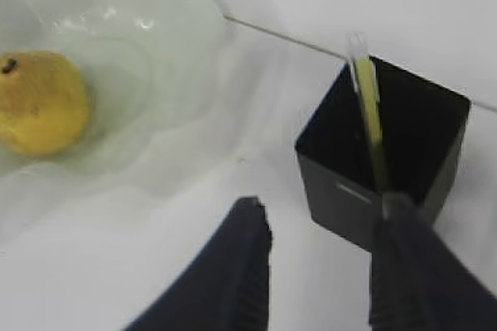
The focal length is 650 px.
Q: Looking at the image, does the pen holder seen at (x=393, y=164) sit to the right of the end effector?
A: yes
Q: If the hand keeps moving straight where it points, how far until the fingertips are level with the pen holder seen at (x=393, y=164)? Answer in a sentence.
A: The gripper's remaining advance to be level with the pen holder seen at (x=393, y=164) is 10.5 inches.
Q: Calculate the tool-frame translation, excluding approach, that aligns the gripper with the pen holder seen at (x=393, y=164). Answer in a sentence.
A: Aligning the claw with the pen holder seen at (x=393, y=164) in the end effector's frame takes 2.2 inches to the right and 6.2 inches down.
